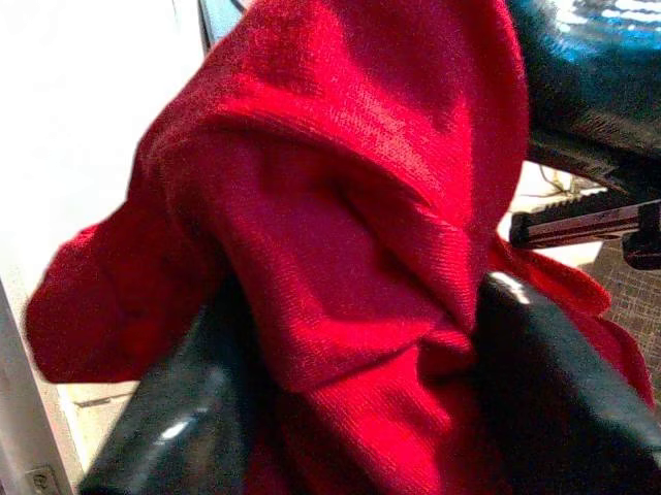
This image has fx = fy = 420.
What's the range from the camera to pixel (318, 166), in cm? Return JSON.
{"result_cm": 6.4}

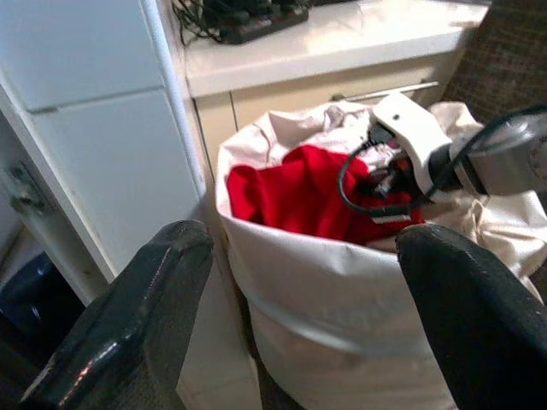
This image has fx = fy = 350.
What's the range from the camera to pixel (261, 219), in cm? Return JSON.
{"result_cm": 38.3}

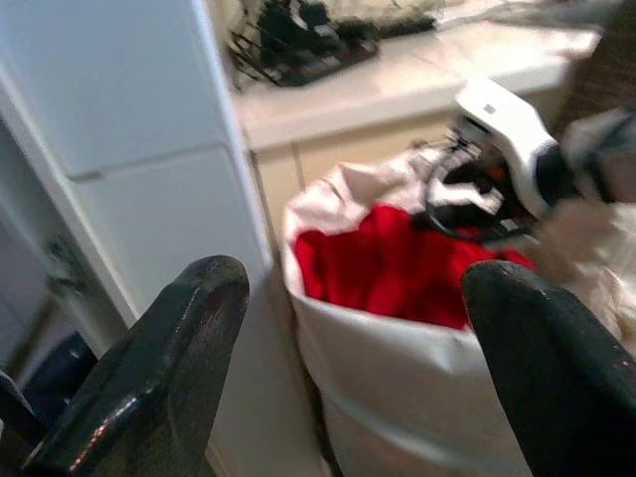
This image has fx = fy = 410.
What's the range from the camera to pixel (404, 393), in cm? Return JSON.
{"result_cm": 30.6}

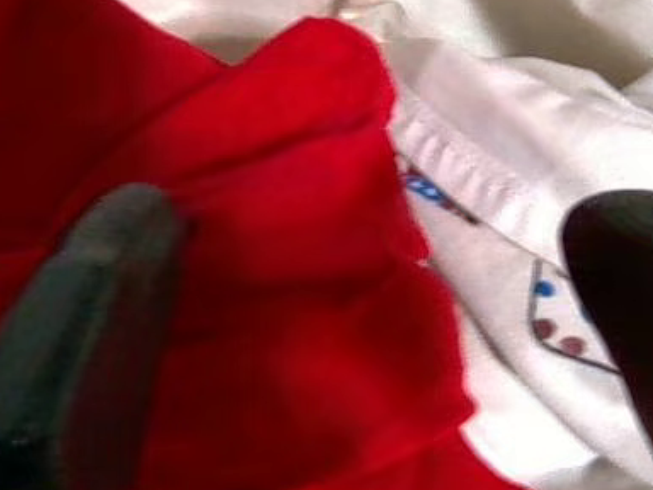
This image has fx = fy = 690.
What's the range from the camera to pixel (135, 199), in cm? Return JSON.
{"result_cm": 9.3}

